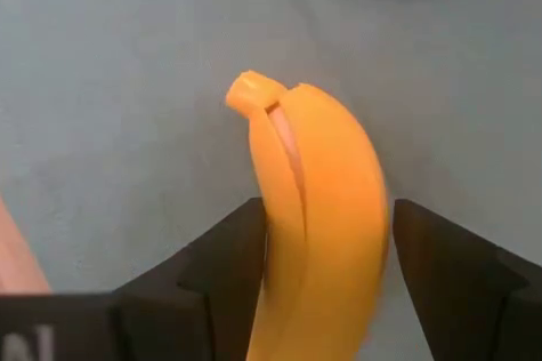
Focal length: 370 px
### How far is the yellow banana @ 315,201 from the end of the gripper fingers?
16 mm

